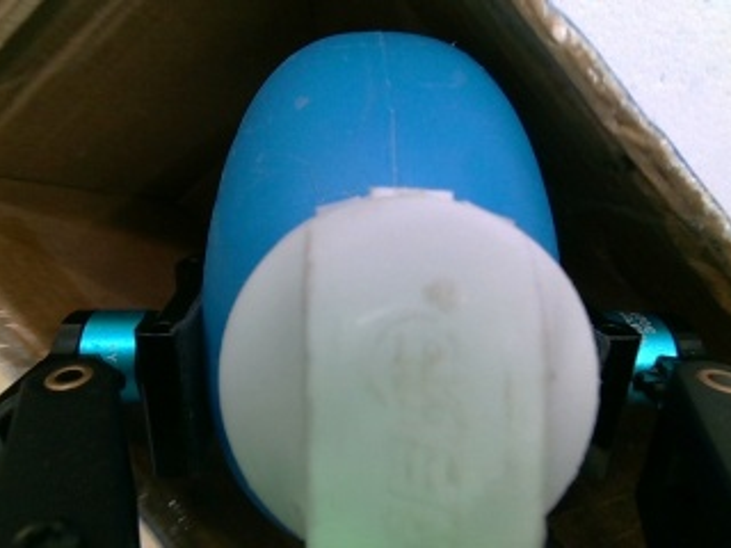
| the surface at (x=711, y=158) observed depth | 242 millimeters. |
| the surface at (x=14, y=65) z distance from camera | 78 millimeters. |
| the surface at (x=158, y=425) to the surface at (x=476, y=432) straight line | 50 millimeters. |
